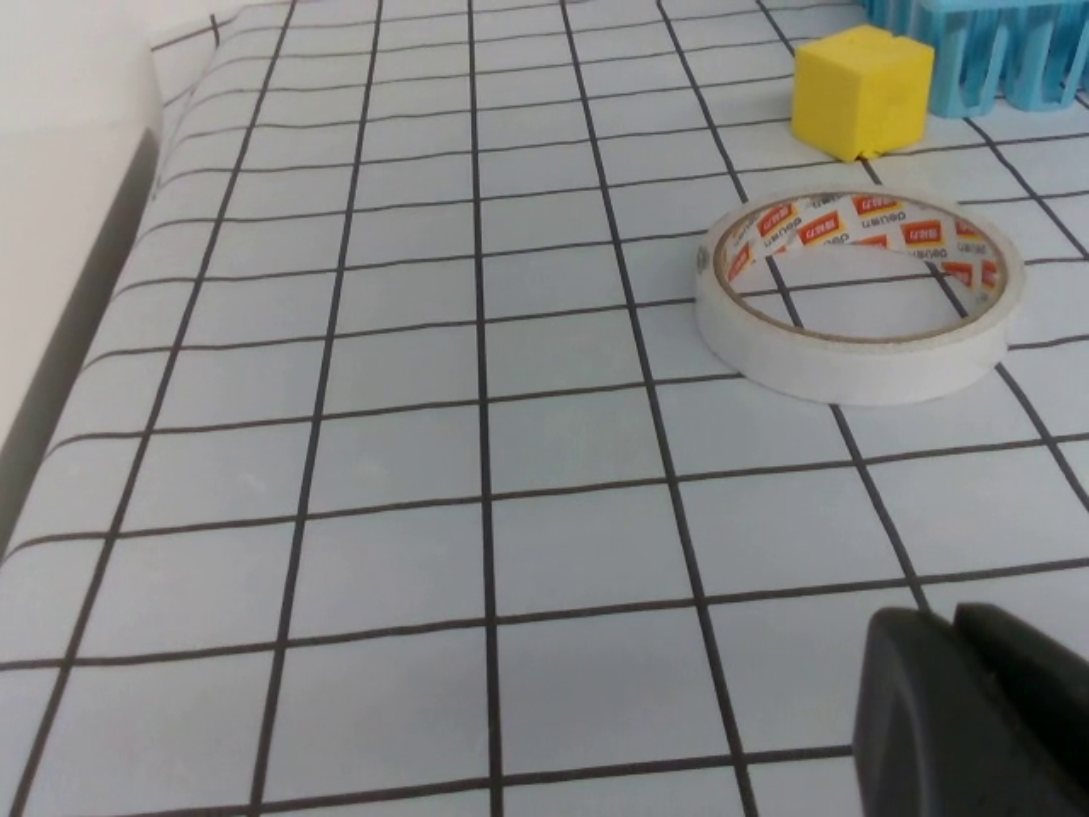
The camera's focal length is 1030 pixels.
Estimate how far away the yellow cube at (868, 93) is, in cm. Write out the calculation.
Real size: about 5.5 cm
Edges: (792, 90), (928, 97)
Apparent size = sqrt((928 - 792)^2 + (97 - 90)^2) = 136 px
Distance from the camera = focal length * real size / apparent size = 1030 * 5.5 / 136 = 41.7 cm
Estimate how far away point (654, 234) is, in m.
0.40
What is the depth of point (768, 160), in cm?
44.5
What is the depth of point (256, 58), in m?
0.58
